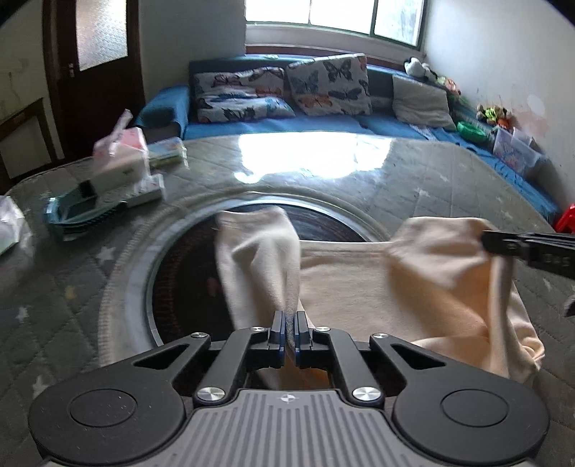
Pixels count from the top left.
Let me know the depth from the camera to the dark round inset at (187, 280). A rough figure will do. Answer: 24 cm.
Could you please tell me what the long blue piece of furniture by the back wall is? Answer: It is a blue sofa with patterned cushions on it.
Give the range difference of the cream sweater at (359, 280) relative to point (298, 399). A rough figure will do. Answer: Looks like 19 cm.
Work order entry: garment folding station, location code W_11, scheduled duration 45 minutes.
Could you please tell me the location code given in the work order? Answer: The location code is W_11.
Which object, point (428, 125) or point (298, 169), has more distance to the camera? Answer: That's point (428, 125).
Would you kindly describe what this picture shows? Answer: A cream-coloured garment lies spread over a dark table with a round inset, with black gripper parts in the foreground and a blue sofa with cushions under a window behind.
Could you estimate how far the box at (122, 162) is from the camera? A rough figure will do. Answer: It's roughly 30 cm from the lens.
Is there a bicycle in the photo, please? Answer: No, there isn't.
